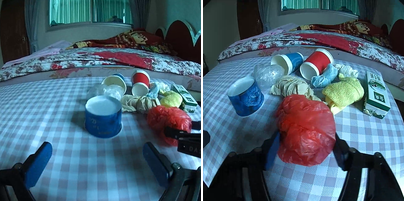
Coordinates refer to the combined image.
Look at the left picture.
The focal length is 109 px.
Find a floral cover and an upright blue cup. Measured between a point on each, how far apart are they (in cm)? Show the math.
Floral cover: at (99, 59), depth: about 49.1 cm
Upright blue cup: at (103, 117), depth: about 17.7 cm
Gap in the image plane: about 26.5 cm
Depth gap = 49.1 - 17.7 = 31.4 cm
Straight-line distance = sqrt(gap in the image plane^2 + depth gap^2) = sqrt(26.5^2 + 31.4^2) = 41.1 cm
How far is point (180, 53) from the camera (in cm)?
90.7
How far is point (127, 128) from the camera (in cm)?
21.8
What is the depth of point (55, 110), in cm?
27.2
